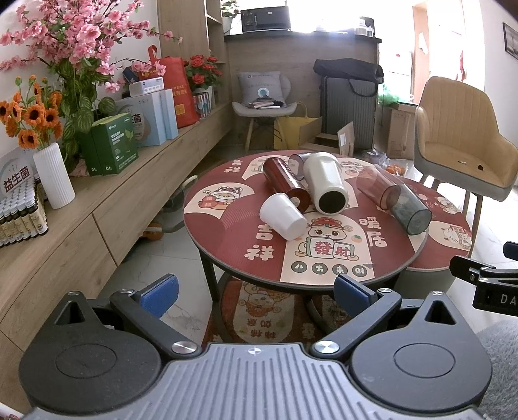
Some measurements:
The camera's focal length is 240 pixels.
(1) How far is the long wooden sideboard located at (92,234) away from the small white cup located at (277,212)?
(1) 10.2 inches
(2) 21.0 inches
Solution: 2
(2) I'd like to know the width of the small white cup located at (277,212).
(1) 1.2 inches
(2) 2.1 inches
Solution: 2
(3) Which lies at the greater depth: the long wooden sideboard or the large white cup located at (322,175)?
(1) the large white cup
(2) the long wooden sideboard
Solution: 2
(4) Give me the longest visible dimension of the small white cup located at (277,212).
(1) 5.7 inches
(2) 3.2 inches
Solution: 2
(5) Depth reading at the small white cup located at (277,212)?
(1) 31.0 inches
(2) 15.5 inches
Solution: 2
